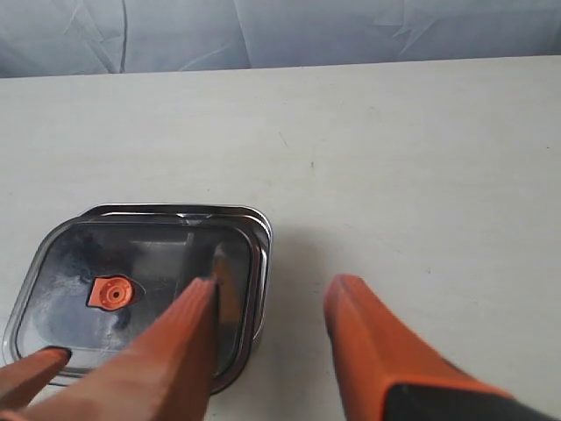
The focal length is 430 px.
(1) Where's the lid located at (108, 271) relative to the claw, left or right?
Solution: Left, I think.
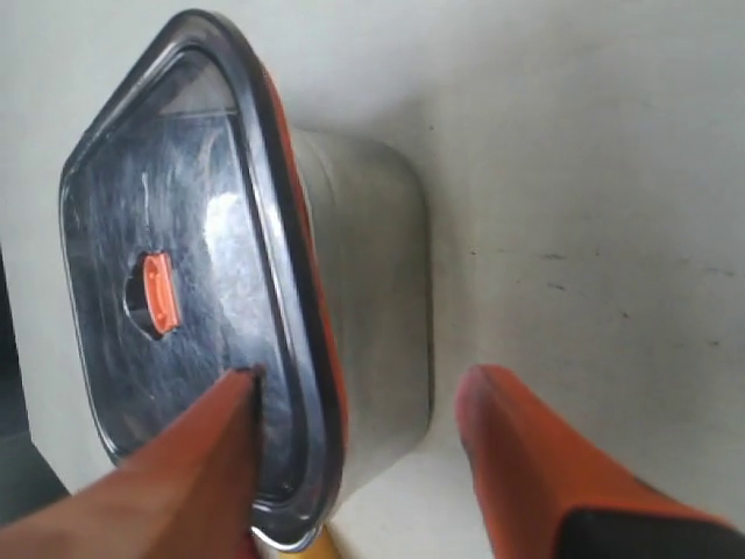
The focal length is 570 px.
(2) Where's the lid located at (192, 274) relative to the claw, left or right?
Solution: Left, I think.
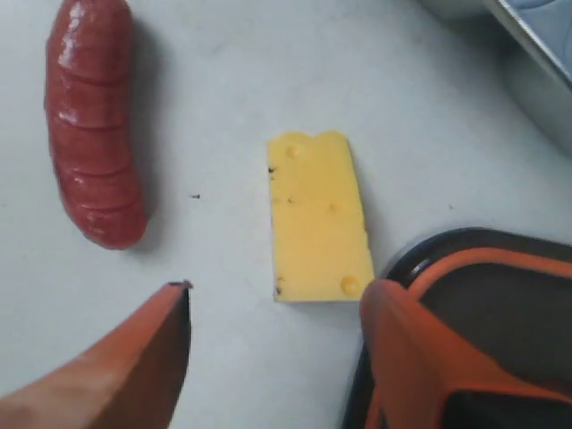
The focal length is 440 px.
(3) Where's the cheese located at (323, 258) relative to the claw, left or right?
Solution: Right, I think.
